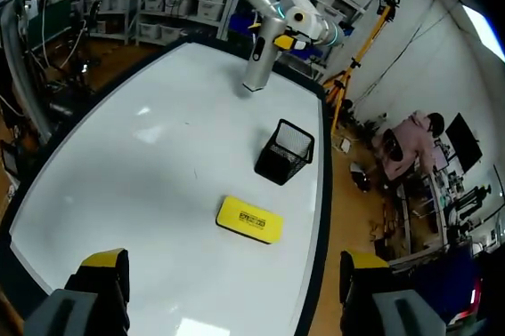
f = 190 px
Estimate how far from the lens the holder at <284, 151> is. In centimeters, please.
30.5 centimeters.
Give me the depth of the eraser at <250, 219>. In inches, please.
11.9 inches.
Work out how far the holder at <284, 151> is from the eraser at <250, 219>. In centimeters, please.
12.6 centimeters.
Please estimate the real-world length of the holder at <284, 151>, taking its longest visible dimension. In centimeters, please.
11.8 centimeters.
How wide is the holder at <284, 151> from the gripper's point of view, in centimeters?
7.7 centimeters.
